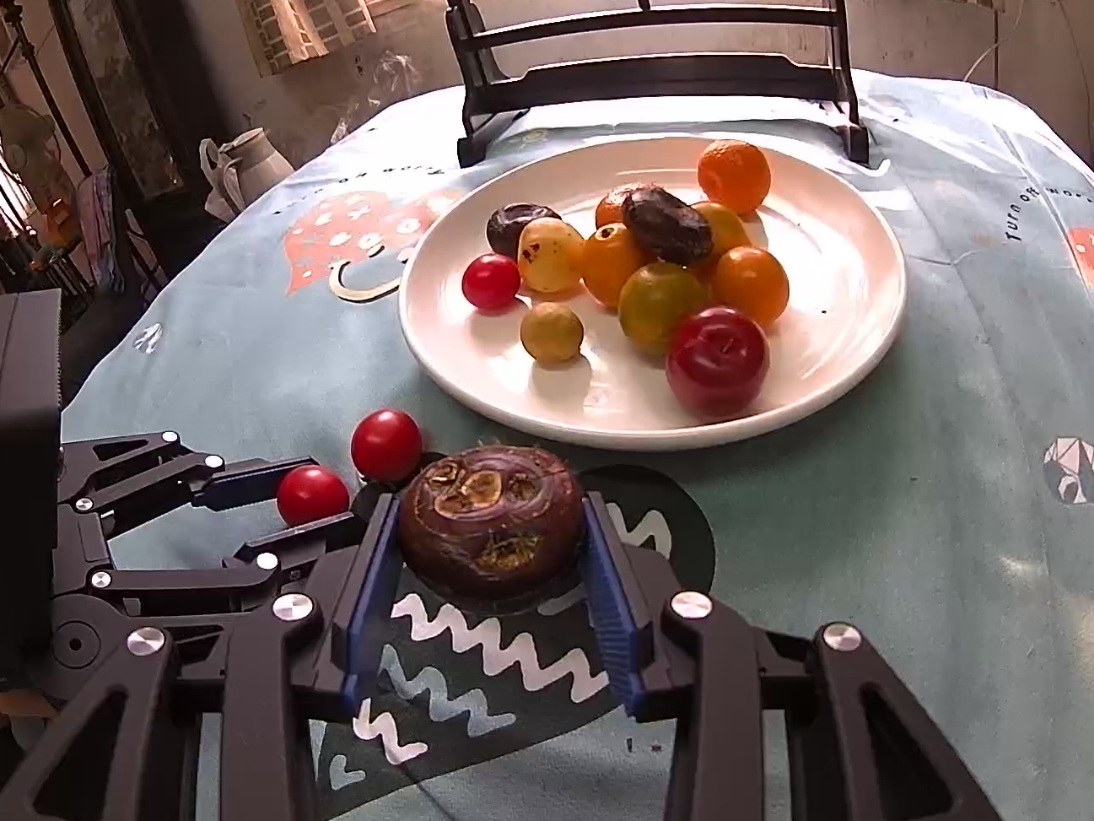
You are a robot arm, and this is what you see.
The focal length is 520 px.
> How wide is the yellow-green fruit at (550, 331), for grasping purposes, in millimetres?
27 millimetres
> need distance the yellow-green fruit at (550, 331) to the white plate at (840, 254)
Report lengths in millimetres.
165 millimetres
